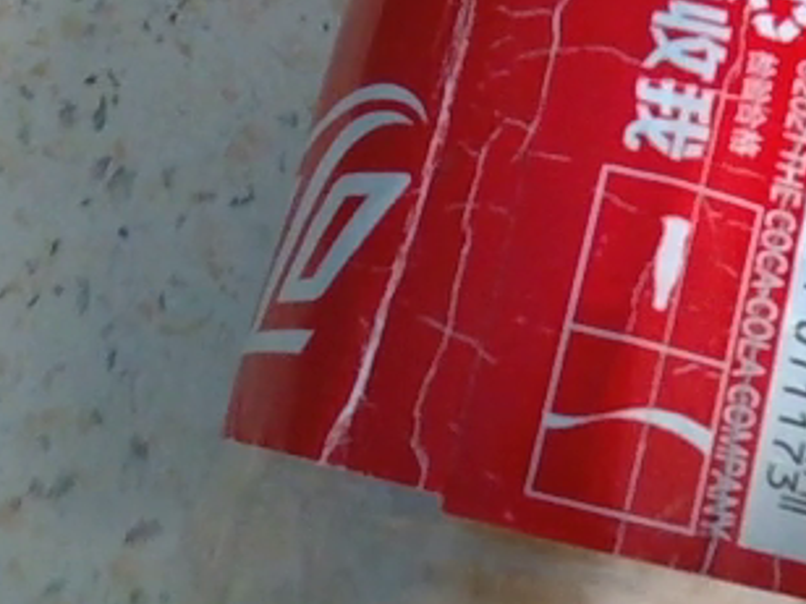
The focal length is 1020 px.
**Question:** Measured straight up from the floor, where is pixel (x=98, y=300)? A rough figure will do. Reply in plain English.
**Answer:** It's 0 inches up.

